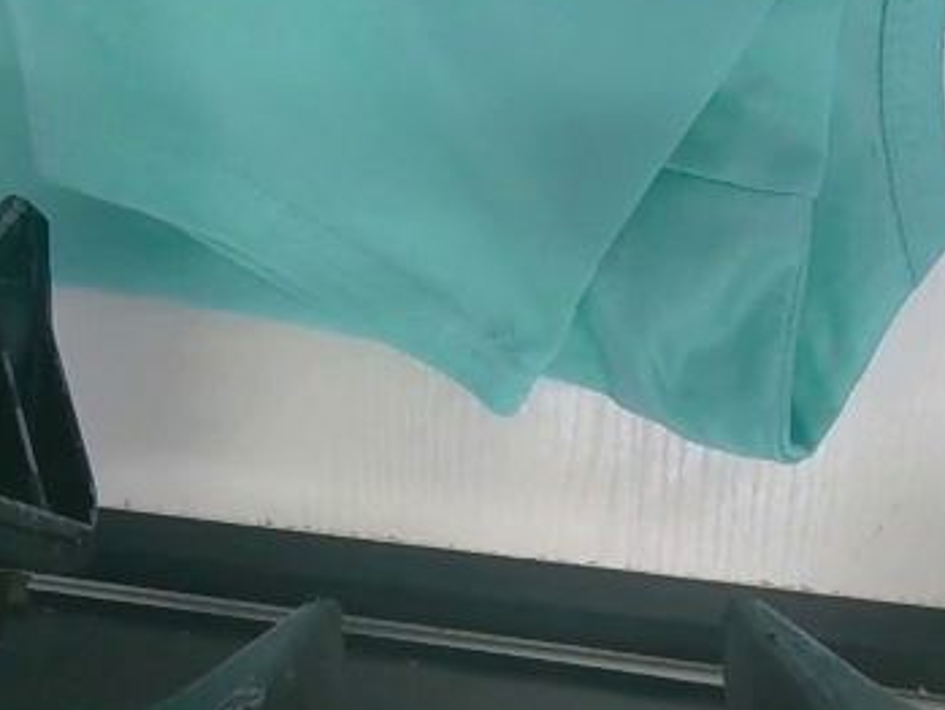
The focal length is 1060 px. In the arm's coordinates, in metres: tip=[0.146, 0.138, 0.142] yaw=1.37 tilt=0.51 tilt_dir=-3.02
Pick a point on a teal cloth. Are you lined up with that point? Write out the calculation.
Teal cloth: at (502, 104)
Spot straight below the gripper: (617, 372)
Error right in the image ≈ -0.029 m
Error up in the image ≈ 0.061 m
Image right, in the arm's axes = (cos(yaw), sin(yaw)) = (cos(1.37), sin(1.37)) = (0.199, 0.980)
Image up, in the arm's axes = (-sin(yaw), cos(yaw)) = (-0.980, 0.199)
Move = error right × image right + error up × image up = -0.029 × (0.199, 0.980) + 0.061 × (-0.980, 0.199) = (-0.066, -0.016) m
Goal = tip + move = (0.146, 0.138) + (-0.066, -0.016) = (0.080, 0.122) m
Length of the move = √((-0.066)² + (-0.016)²) = 0.068 m
Lined up (within 0.02 m)? 0.068 ≥ 0.02, so no
